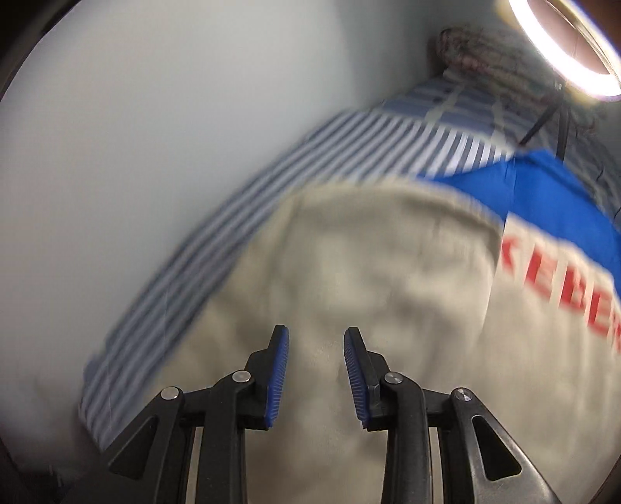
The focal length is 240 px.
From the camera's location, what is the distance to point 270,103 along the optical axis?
28.0 cm

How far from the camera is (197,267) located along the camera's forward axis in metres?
0.240

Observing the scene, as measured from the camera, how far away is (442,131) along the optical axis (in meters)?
0.311

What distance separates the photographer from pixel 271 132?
309 millimetres

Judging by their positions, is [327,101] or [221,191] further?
[327,101]

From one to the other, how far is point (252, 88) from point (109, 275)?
0.293 meters

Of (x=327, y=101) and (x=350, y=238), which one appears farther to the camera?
(x=327, y=101)

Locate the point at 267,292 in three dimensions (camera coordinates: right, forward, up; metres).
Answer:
(-0.039, 0.205, -0.023)

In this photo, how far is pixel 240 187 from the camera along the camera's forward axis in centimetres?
31.3

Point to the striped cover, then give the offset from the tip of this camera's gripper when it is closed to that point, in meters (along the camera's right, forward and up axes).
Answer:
[193, 248], offset (-0.140, 0.127, 0.058)

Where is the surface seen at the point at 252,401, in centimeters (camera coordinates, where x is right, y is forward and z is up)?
(-2.0, 6.8, -4.4)

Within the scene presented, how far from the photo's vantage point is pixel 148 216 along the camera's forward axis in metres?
0.221

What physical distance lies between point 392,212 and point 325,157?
0.451 ft

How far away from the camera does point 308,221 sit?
232 millimetres

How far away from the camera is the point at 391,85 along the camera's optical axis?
489mm

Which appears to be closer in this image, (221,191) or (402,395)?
(402,395)

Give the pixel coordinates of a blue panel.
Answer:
(543, 186)

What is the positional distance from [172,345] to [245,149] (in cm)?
26.0

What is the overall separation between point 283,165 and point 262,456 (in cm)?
33.4
